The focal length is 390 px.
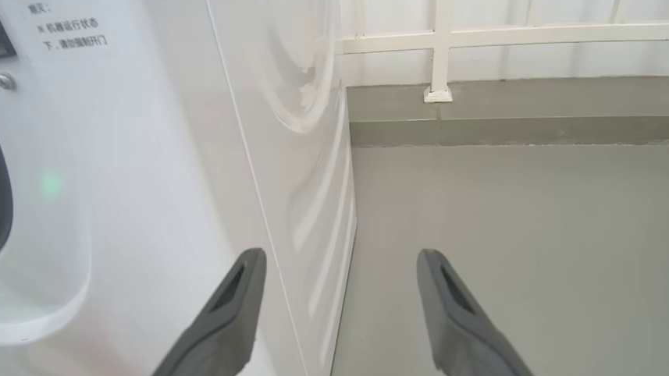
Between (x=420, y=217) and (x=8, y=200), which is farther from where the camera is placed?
(x=420, y=217)

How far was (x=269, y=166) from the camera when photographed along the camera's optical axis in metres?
0.25

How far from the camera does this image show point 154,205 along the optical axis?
0.604ft

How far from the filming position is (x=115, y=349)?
27.8 centimetres

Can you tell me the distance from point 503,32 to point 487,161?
0.30m

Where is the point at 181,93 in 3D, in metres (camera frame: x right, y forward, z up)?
(-0.063, 0.155, 0.039)

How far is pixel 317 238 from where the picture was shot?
0.39m

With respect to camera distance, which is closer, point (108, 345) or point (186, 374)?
point (186, 374)

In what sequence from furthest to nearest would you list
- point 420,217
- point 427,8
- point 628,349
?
point 427,8, point 420,217, point 628,349

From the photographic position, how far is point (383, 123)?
3.089 ft

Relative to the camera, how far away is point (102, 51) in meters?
0.14

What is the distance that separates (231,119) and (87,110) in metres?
0.06

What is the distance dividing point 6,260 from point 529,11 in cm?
102.5

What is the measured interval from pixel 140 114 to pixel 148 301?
134mm

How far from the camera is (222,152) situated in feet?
0.62

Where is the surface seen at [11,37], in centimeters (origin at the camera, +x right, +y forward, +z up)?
(-14.6, 16.4, 6.8)

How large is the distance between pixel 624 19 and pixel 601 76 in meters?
0.17

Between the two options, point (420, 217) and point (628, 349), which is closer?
point (628, 349)

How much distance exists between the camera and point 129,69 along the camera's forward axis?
145 millimetres

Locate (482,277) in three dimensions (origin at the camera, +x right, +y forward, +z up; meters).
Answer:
(0.229, 0.595, -0.141)

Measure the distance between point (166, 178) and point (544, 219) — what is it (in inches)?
27.36

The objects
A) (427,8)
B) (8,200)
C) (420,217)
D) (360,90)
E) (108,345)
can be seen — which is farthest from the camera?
(360,90)

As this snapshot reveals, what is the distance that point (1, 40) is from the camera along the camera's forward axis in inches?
6.49
